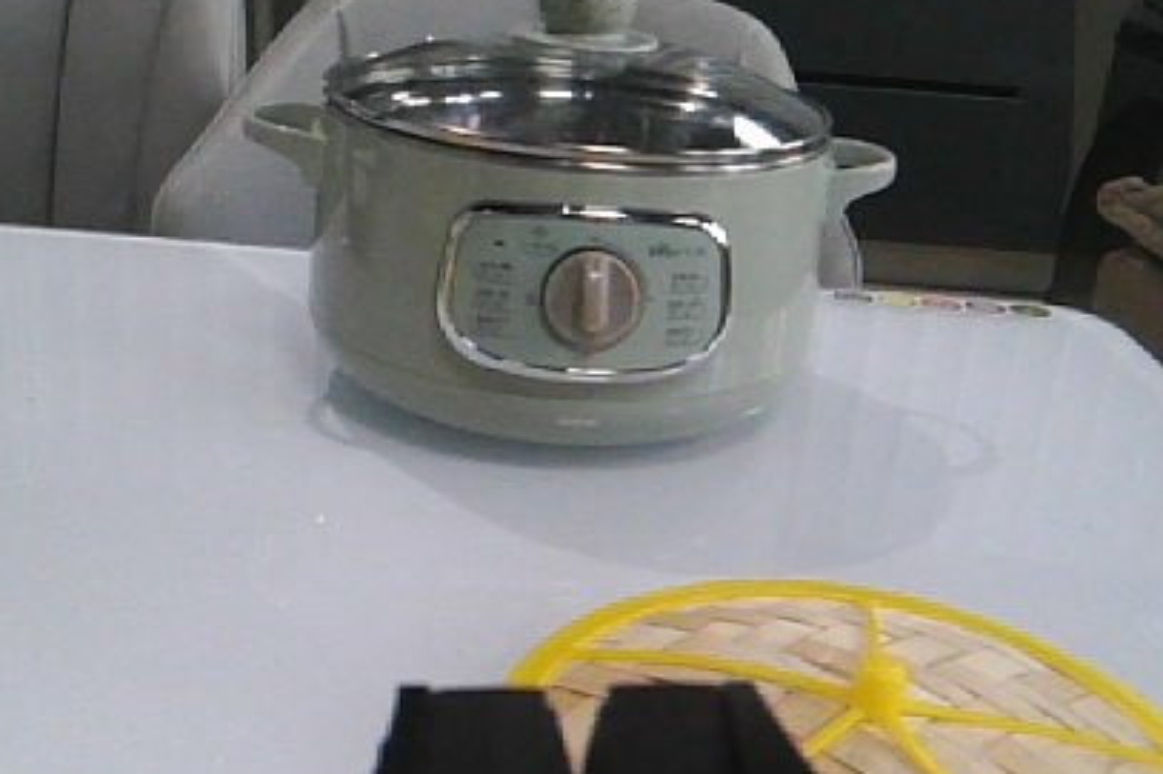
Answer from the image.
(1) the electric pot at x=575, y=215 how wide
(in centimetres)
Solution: 25.2 centimetres
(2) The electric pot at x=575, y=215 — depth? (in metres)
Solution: 0.560 metres
